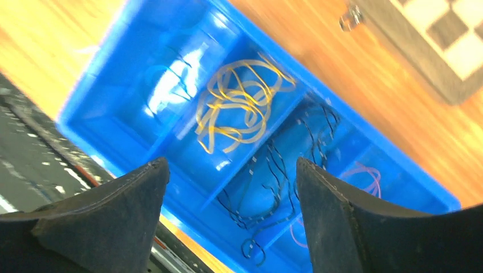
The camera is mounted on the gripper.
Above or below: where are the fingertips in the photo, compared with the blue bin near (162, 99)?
The fingertips appear below the blue bin near (162, 99) in the photo.
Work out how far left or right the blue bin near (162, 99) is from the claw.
To be in line with the blue bin near (162, 99), the fingertips should slide 92 mm left.
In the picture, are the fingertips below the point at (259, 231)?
No.
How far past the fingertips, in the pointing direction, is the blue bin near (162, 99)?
Moving straight along its axis, the tool tip reaches the level of the blue bin near (162, 99) after 151 mm.
